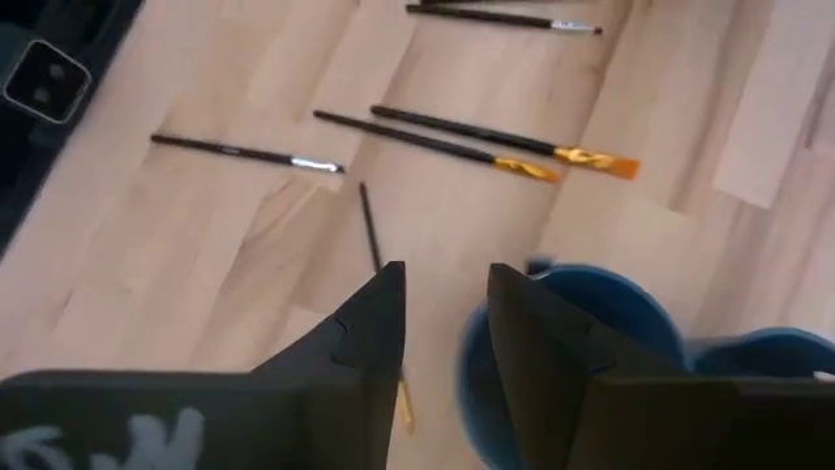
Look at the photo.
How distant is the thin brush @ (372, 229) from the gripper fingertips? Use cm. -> 18.0
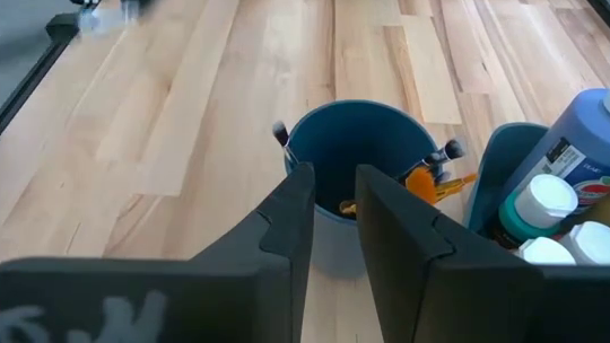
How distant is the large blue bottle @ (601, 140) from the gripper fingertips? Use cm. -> 17.4
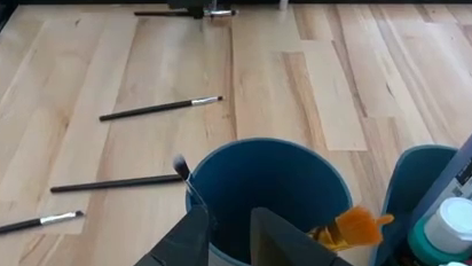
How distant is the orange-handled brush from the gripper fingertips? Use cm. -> 6.2
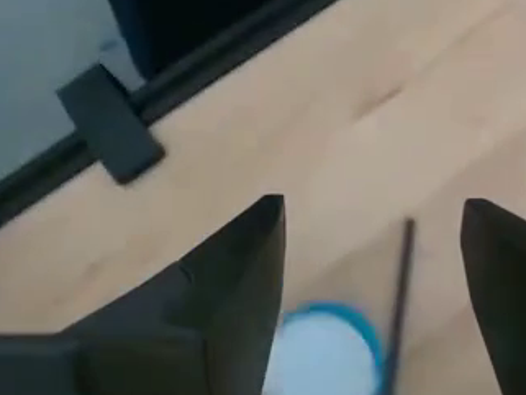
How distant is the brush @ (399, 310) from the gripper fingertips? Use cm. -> 11.9
